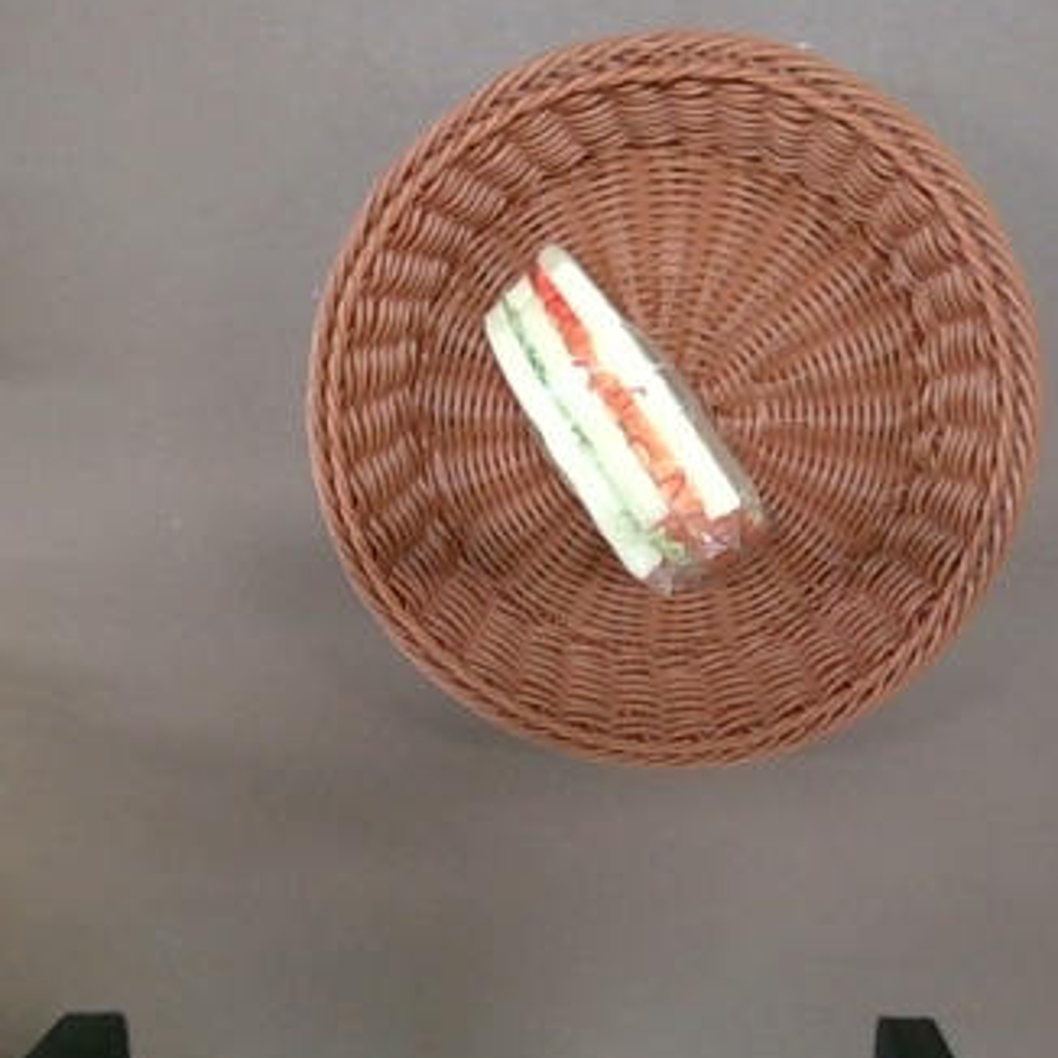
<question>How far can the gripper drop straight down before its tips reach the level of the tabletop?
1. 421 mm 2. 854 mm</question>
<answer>1. 421 mm</answer>
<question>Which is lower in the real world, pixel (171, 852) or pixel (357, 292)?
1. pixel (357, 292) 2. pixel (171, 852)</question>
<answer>2. pixel (171, 852)</answer>
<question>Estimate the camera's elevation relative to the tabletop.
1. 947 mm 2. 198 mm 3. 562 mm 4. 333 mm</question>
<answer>3. 562 mm</answer>
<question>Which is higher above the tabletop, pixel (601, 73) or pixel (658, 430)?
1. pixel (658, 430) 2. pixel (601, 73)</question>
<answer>1. pixel (658, 430)</answer>
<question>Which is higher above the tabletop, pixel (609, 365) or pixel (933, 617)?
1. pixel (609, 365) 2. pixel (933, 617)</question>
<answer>1. pixel (609, 365)</answer>
